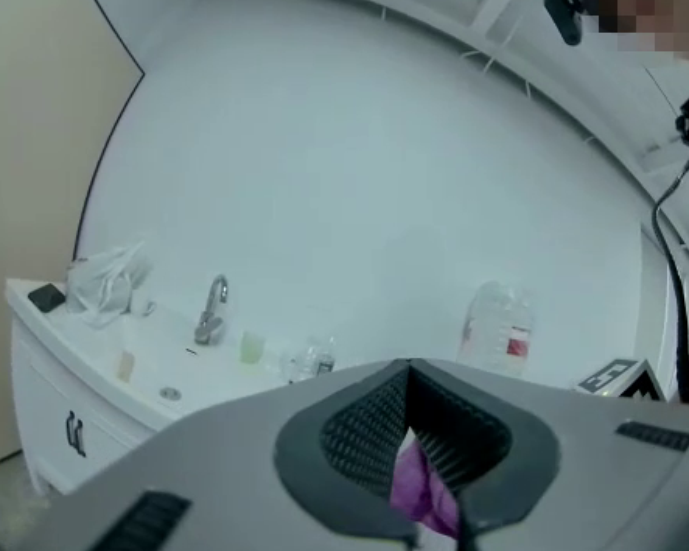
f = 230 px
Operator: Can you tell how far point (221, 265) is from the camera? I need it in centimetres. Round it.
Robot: 97 centimetres
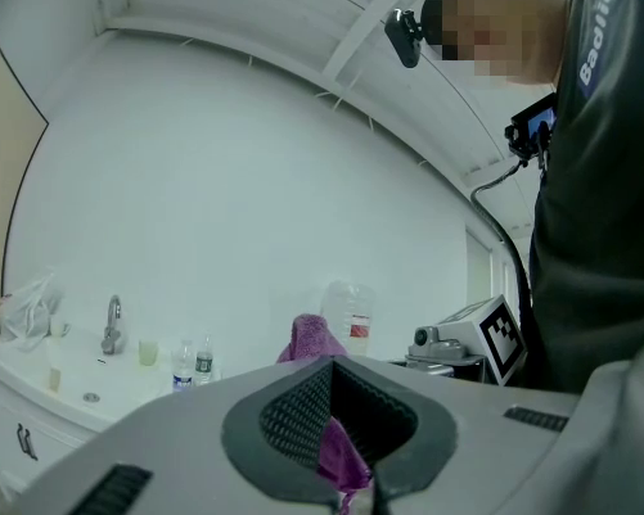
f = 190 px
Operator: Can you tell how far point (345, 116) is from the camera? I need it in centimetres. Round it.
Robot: 147 centimetres
